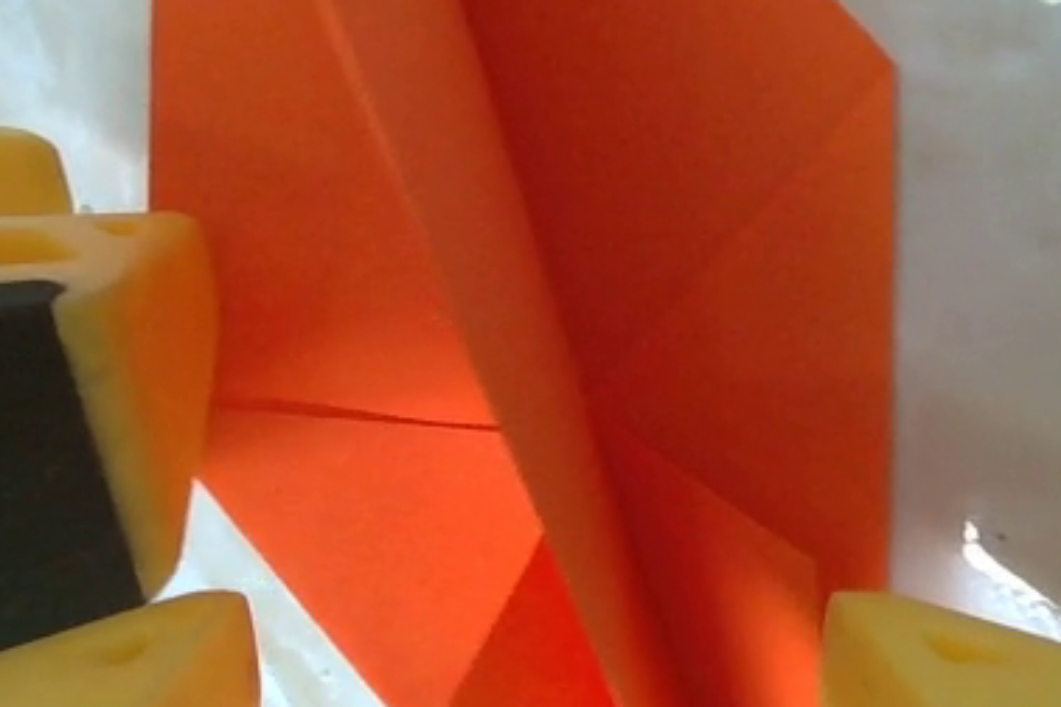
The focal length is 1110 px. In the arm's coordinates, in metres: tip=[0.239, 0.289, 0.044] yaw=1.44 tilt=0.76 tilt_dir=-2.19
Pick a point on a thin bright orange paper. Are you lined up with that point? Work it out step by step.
Thin bright orange paper: pixel (523, 138)
Spot straight below the gripper: (731, 531)
Offset right in the picture ≈ -0.026 m
Offset up in the picture ≈ 0.041 m
Picture right, in the arm's axes = (cos(yaw), sin(yaw)) = (cos(1.44), sin(1.44)) = (0.130, 0.991)
Picture up, in the arm's axes = (-sin(yaw), cos(yaw)) = (-0.991, 0.130)
Move = offset right × picture right + offset up × picture up = -0.026 × (0.130, 0.991) + 0.041 × (-0.991, 0.130) = (-0.044, -0.020) m
Target = tip + move = (0.239, 0.289) + (-0.044, -0.020) = (0.195, 0.269) m
Length of the move = √((-0.044)² + (-0.020)²) = 0.048 m
Lined up (within 0.02 m)? 0.048 ≥ 0.02, so no
